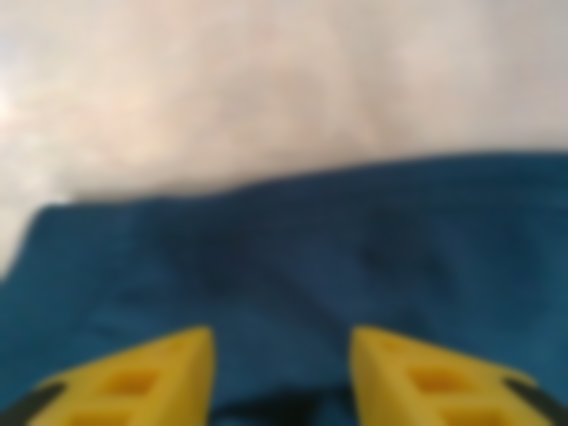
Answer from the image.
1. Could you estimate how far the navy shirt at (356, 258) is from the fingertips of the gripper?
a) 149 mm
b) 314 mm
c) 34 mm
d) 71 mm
c
